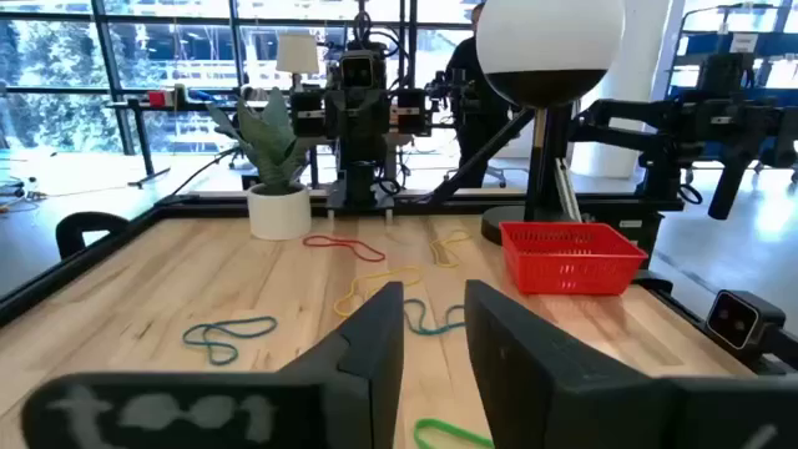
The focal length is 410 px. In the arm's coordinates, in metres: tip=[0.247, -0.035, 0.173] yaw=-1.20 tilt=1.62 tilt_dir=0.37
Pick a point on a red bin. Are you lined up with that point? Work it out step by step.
Red bin: pixel (566, 257)
Spot straight below the gripper: below the picture
Error right in the picture ≈ 0.179 m
Error up in the picture ≈ 0.333 m
Picture right, in the arm's axes = (cos(yaw), sin(yaw)) = (cos(-1.20), sin(-1.20)) = (0.362, -0.932)
Picture up, in the arm's axes = (-sin(yaw), cos(yaw)) = (0.932, 0.362)
Move = error right × picture right + error up × picture up = 0.179 × (0.362, -0.932) + 0.333 × (0.932, 0.362) = (0.375, -0.046) m
Goal = tip + move = (0.247, -0.035) + (0.375, -0.046) = (0.622, -0.081) m
Length of the move = √(0.375² + (-0.046)²) = 0.378 m
Lined up (within 0.02 m)? 0.378 ≥ 0.02, so no
